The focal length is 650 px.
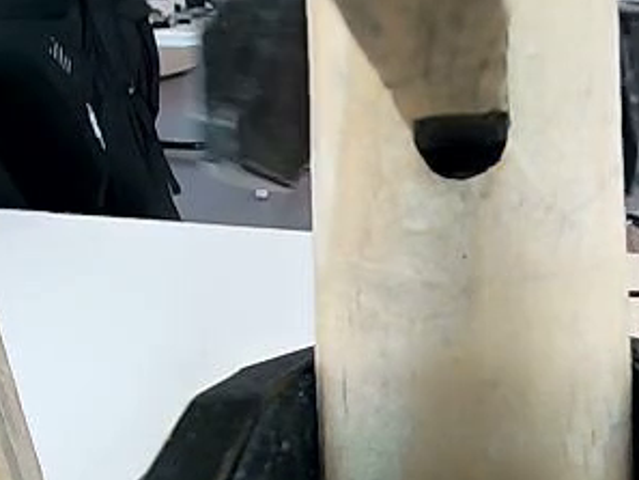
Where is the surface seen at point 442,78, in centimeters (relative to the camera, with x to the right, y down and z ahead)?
(1.2, -1.6, 6.5)

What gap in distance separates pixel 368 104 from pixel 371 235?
0.015m

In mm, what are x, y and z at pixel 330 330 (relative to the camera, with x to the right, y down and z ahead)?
(1, 11, 82)

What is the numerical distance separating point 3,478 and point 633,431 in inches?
7.89

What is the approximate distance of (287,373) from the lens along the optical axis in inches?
3.30

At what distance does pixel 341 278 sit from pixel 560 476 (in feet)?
0.118

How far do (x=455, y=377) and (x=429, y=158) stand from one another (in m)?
0.026

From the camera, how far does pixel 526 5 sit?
7.6 cm

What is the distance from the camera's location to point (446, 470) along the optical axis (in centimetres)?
7.4

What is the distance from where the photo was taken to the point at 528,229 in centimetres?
7.4

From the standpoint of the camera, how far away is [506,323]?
7.4 centimetres

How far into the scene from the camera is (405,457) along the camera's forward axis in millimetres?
76

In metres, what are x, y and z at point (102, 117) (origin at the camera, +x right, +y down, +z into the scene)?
(-0.351, -0.198, 1.223)

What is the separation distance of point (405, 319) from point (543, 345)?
1.7cm

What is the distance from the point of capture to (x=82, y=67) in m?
1.202

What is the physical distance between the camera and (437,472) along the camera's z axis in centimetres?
7.5

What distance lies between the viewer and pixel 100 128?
1.221 meters

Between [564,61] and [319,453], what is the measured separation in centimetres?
5.7
